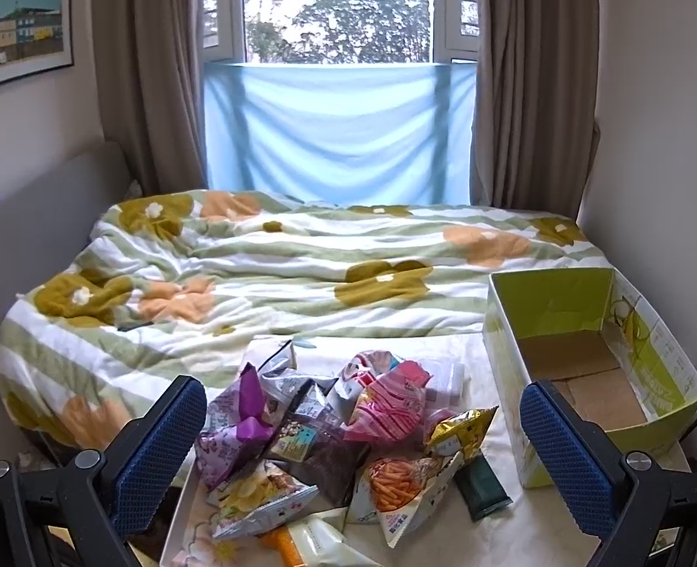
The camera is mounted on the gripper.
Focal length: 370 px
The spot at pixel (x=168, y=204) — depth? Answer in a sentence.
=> From the viewpoint of this photo, the spot at pixel (x=168, y=204) is 131.1 cm away.
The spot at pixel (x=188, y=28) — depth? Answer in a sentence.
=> From the viewpoint of this photo, the spot at pixel (x=188, y=28) is 115.3 cm away.
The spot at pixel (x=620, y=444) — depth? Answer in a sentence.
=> From the viewpoint of this photo, the spot at pixel (x=620, y=444) is 30.6 cm away.
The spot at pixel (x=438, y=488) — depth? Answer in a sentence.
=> From the viewpoint of this photo, the spot at pixel (x=438, y=488) is 34.3 cm away.
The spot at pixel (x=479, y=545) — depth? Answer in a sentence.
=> From the viewpoint of this photo, the spot at pixel (x=479, y=545) is 32.9 cm away.
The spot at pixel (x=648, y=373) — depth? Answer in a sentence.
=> From the viewpoint of this photo, the spot at pixel (x=648, y=373) is 41.7 cm away.
